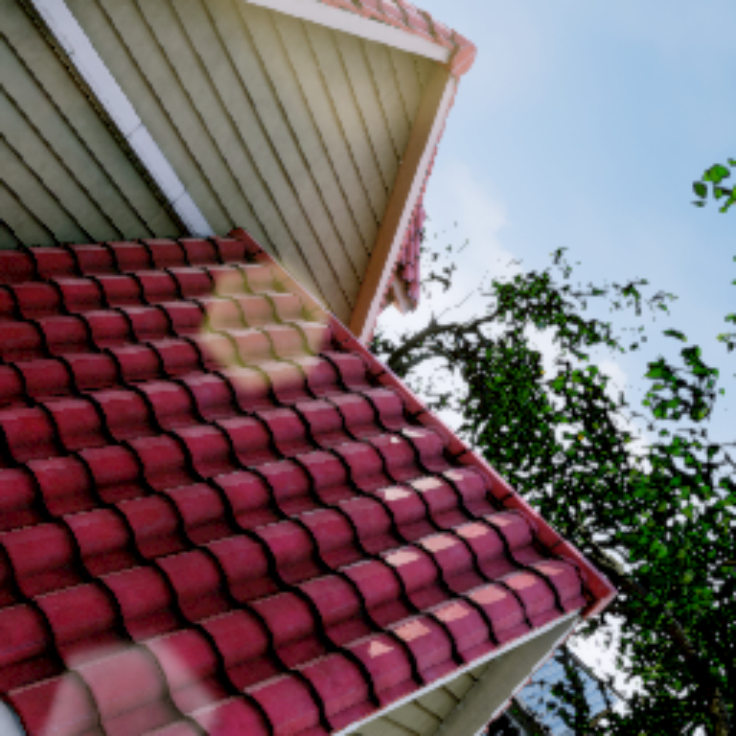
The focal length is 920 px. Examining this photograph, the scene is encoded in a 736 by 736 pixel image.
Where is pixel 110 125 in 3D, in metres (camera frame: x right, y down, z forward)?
(-2.30, -2.11, 8.17)

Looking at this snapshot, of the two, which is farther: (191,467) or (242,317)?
(242,317)

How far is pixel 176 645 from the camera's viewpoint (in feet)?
17.6

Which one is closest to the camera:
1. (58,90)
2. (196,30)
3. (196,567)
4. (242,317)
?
(196,567)

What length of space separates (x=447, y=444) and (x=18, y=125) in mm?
4554

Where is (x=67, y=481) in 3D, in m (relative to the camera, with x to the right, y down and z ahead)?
(-2.09, 0.78, 6.09)

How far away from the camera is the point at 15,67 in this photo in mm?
7244

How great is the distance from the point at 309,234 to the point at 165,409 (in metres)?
4.32

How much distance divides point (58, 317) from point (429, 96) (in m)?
5.12

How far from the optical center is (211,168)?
931cm

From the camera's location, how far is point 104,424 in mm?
6798

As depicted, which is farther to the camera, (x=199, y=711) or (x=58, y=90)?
(x=58, y=90)

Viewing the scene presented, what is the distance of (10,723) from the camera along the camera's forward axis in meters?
4.63

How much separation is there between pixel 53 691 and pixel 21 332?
3.39m

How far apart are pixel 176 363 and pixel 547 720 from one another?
1343 inches

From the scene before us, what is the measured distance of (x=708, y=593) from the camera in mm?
7647

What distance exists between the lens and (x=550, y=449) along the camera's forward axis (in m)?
14.8

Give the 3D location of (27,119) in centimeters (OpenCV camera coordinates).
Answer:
(-284, -205, 758)

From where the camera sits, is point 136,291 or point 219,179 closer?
point 136,291

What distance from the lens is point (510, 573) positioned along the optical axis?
291 inches

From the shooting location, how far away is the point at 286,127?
31.8ft

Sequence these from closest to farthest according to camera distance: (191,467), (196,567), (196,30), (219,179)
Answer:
(196,567) < (191,467) < (196,30) < (219,179)

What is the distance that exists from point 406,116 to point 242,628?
22.6ft
